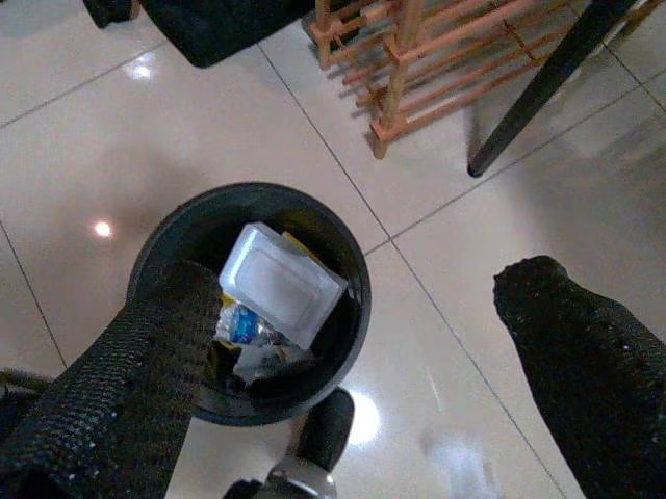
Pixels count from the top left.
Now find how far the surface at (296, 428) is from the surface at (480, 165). About 484 millimetres.
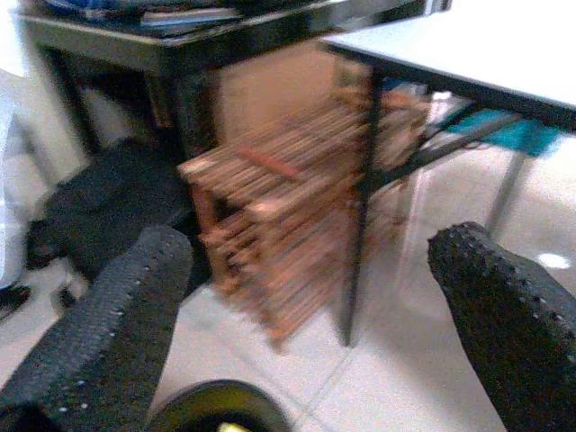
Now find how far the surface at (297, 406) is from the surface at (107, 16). About 944 millimetres.
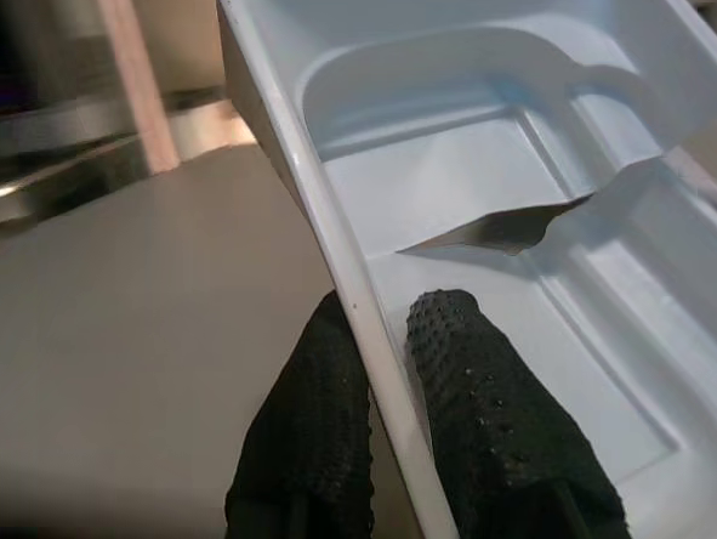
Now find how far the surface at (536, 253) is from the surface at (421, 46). About 68 millimetres.
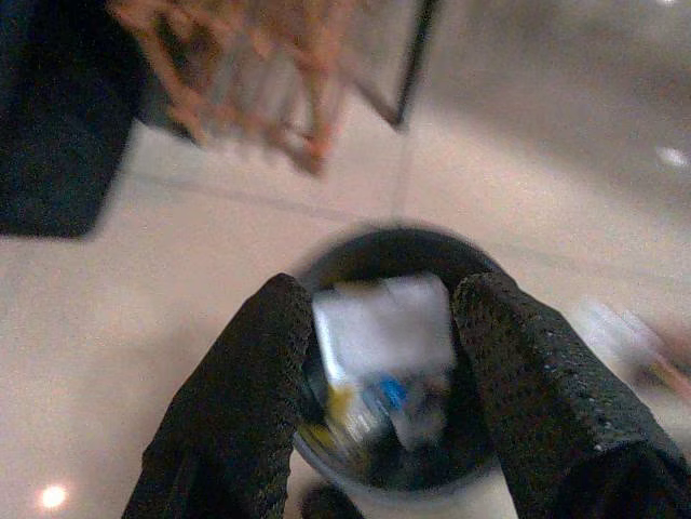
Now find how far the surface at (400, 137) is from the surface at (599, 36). About 477 millimetres.
